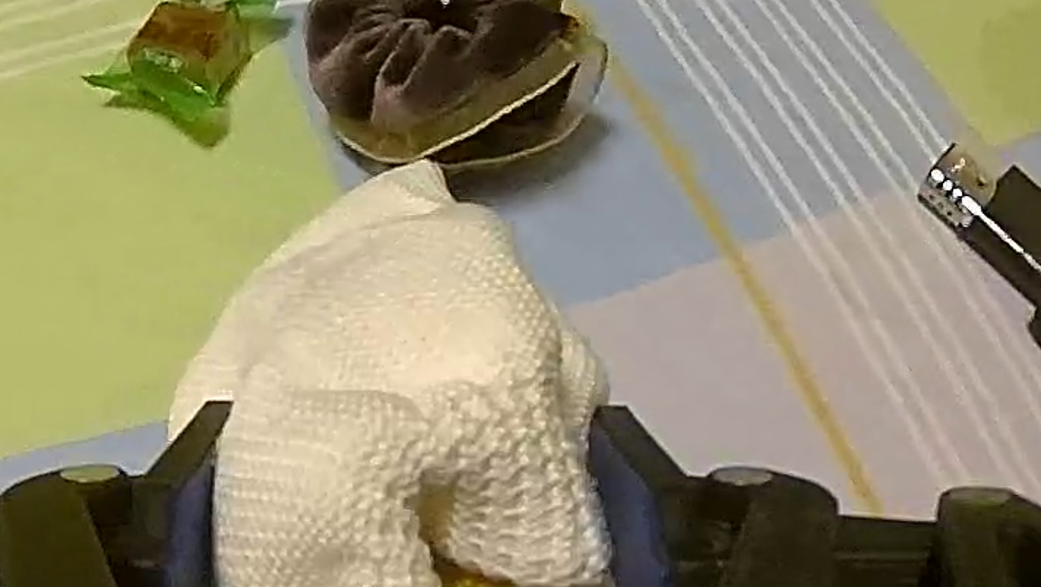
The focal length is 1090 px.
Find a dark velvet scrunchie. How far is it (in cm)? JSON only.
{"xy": [430, 15], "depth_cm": 22.3}
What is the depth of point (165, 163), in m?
0.235
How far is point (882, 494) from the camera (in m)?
0.188
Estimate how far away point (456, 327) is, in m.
0.139
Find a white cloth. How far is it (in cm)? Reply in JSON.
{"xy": [414, 558], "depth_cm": 12.2}
